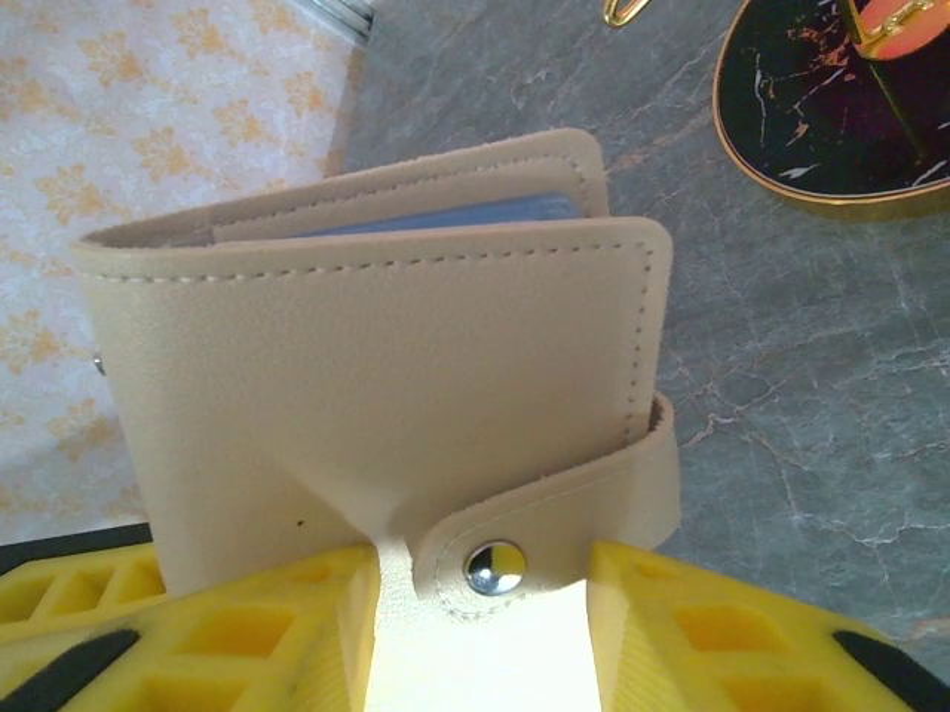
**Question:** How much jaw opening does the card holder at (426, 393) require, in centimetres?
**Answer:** 7.2 centimetres

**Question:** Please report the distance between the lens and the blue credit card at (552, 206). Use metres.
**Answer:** 0.078 metres

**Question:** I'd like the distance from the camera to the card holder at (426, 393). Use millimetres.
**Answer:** 76 millimetres

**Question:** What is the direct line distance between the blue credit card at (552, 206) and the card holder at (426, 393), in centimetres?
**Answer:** 3.0 centimetres

